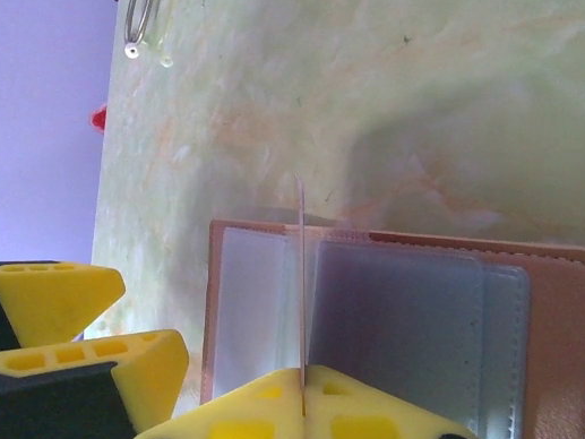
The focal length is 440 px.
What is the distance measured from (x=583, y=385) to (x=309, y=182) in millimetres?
100

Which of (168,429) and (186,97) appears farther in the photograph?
(186,97)

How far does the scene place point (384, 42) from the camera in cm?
12.8

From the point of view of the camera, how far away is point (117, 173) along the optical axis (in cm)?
44.1

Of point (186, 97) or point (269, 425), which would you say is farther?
point (186, 97)

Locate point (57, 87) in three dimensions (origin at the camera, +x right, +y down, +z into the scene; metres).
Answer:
(-0.303, -0.170, 0.562)

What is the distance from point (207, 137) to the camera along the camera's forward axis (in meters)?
0.240

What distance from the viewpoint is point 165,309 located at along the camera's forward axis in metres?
0.280

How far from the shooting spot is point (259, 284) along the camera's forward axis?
0.559 ft

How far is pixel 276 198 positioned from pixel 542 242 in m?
0.105

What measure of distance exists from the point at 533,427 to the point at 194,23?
27.4cm

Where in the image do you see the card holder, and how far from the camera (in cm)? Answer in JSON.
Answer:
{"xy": [574, 375], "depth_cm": 7.8}

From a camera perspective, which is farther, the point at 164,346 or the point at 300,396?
the point at 164,346

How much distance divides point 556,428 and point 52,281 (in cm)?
22.4

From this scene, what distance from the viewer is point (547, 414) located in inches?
3.18

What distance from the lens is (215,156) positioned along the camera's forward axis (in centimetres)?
22.9

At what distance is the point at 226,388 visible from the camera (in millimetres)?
190

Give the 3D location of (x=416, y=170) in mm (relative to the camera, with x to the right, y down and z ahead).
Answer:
(32, -13, 114)
